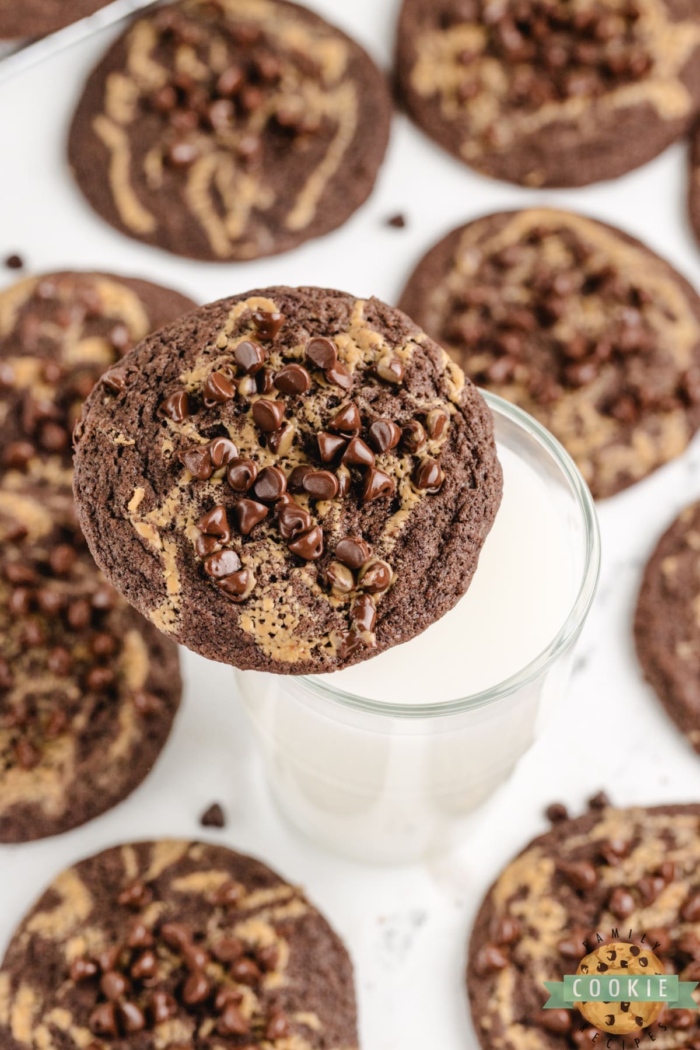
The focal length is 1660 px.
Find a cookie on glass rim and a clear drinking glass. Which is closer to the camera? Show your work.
Cookie on glass rim: at (287, 480), depth ≈ 33.4 cm
Clear drinking glass: at (437, 739), depth ≈ 37.6 cm
Comparison: 33.4 < 37.6
Closer: cookie on glass rim
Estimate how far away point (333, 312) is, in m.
0.347
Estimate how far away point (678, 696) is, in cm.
48.1
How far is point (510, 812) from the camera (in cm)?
47.2
